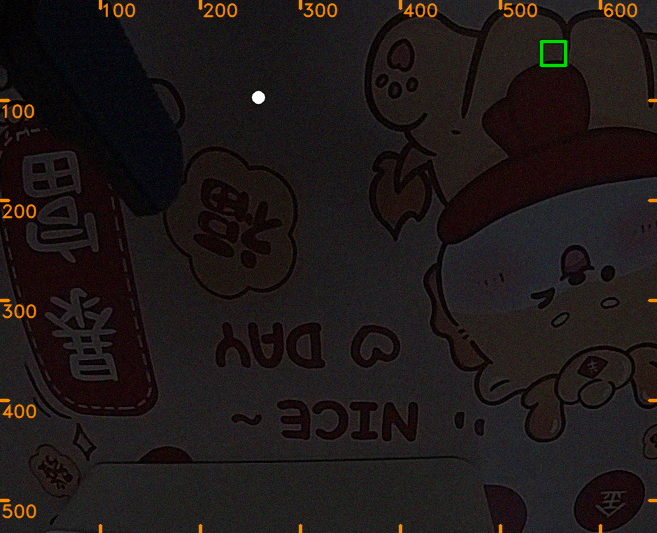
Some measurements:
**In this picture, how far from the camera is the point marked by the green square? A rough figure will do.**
29 centimeters.

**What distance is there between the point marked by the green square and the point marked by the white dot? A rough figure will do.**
15 centimeters.

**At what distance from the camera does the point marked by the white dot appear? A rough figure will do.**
32 centimeters.

